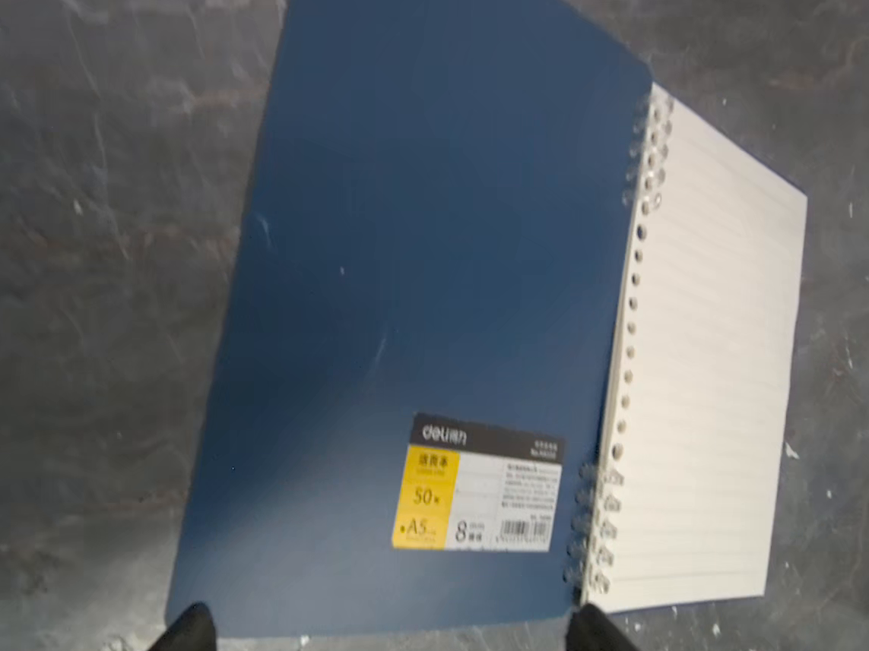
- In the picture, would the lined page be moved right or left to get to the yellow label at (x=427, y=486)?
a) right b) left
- b
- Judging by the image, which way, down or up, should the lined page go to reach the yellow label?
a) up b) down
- b
